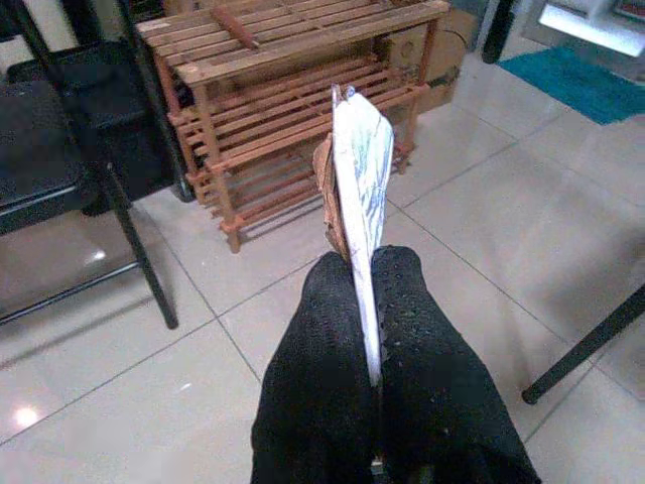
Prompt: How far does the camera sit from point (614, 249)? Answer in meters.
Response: It's roughly 0.993 m from the lens.

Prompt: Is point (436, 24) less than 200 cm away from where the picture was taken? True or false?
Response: True.

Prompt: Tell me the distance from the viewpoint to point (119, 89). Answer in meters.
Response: Maybe 0.975 m.

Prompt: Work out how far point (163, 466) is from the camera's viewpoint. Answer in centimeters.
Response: 68.1 cm.

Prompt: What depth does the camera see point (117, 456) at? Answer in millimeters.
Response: Maybe 688 mm.

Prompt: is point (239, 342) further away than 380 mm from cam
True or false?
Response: True.

